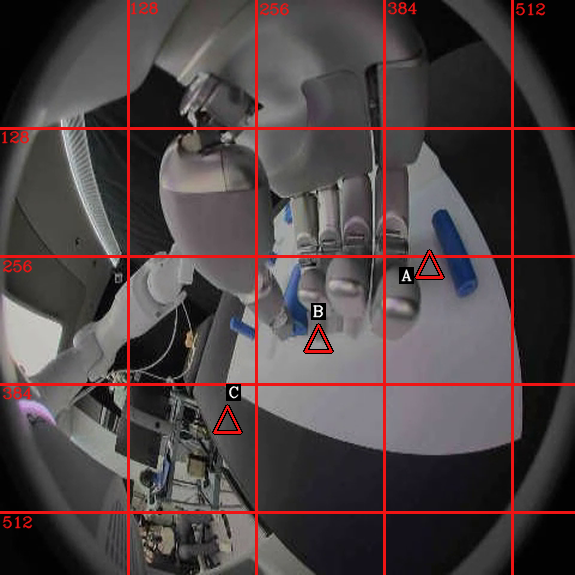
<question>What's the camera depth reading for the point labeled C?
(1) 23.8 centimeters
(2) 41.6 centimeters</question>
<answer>1</answer>
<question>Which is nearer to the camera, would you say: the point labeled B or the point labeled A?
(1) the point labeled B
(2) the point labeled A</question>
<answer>2</answer>
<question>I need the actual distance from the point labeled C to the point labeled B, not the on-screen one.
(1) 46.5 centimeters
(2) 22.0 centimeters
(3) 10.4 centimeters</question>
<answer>2</answer>
